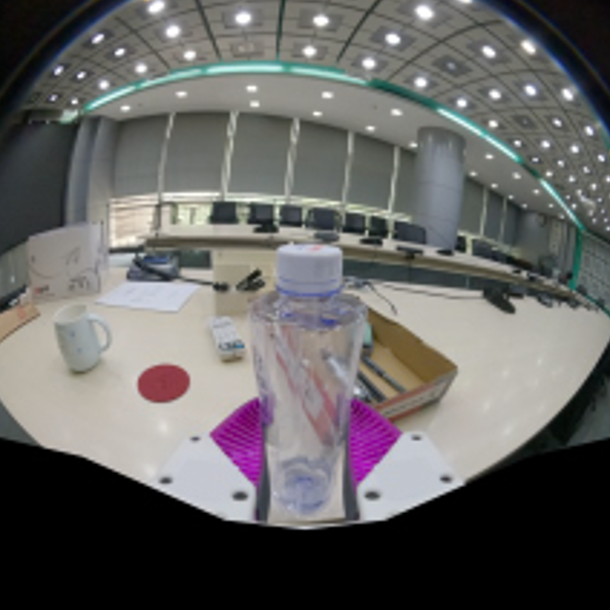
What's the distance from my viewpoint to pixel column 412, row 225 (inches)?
About 129.9 inches.
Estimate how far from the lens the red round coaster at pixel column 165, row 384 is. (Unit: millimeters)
Roughly 330 millimeters from the viewpoint.
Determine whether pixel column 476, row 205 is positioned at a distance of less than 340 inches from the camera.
Yes
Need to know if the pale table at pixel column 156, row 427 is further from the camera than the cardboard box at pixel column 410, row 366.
No
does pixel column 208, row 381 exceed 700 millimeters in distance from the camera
No
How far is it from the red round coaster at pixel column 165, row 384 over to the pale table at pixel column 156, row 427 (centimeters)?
They're about 8.7 centimeters apart.
